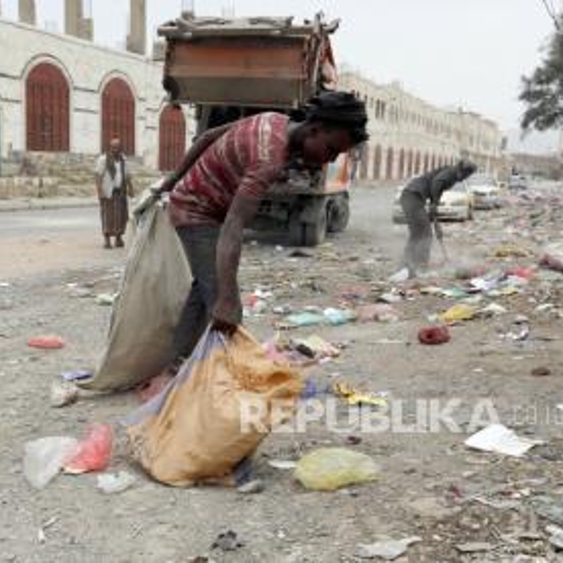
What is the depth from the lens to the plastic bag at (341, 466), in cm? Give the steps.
Edges: (293, 470), (379, 469)
Physical size across the line of sight ≈ 31.3 cm
Size in pixels = √((379 − 293)² + (470 − 469)²) = 86 px
Focal length ≈ 750 px
Distance from the camera = focal length × physical size ÷ size in pixels = 750 × 31.3 ÷ 86 = 273.0 cm
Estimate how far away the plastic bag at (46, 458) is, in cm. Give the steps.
Edges: (23, 449), (77, 449)
Physical size across the line of sight ≈ 20.9 cm
Size in pixels = 77 − 23 = 54 px
Distance from the camera = focal length × physical size ÷ size in pixels = 750 × 20.9 ÷ 54 = 290.3 cm
